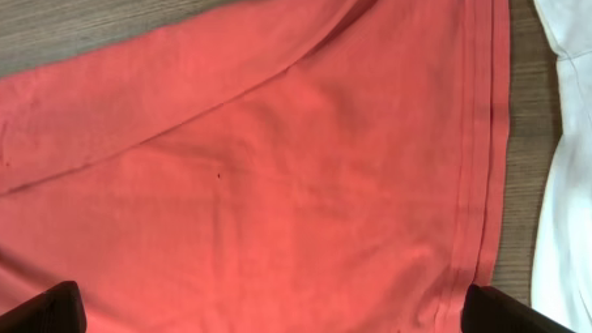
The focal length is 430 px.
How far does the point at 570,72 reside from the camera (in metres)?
0.22

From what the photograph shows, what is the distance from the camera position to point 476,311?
93mm

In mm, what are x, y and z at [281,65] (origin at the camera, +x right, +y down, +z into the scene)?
(-9, -62, 257)

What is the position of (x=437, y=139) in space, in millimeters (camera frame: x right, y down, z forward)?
(81, -16, 245)

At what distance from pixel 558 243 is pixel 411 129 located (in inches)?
3.95

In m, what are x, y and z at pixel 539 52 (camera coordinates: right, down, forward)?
(0.128, -0.060, 0.224)

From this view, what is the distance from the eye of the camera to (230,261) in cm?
29.4

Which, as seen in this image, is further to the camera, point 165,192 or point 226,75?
point 165,192

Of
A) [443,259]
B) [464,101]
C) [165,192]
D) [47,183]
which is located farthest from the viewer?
[47,183]

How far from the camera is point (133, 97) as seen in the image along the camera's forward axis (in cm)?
28.6

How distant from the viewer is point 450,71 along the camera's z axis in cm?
23.6

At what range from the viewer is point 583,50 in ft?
0.70

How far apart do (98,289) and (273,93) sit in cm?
20.9

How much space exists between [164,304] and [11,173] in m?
0.16

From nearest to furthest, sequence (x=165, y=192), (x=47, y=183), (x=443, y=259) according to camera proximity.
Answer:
(x=443, y=259)
(x=165, y=192)
(x=47, y=183)

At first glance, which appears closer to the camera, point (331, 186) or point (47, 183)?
point (331, 186)

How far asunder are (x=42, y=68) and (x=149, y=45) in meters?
0.09

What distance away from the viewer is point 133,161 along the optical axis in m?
0.30

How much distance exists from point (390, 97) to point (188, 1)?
0.457 ft

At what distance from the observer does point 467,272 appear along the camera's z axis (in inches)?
10.13

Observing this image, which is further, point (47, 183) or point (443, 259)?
point (47, 183)

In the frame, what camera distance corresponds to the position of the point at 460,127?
241 mm

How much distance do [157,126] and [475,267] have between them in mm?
221
